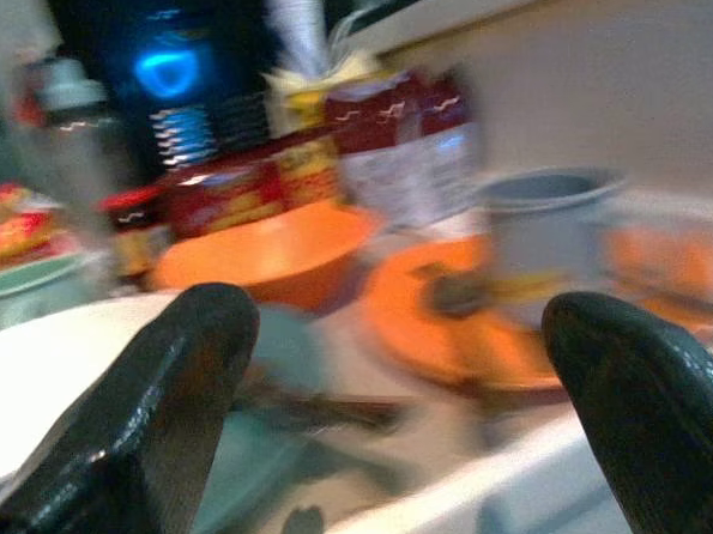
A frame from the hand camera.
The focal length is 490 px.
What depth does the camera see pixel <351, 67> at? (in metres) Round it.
0.69 m.

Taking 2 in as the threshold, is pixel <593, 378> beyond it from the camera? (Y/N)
Y.

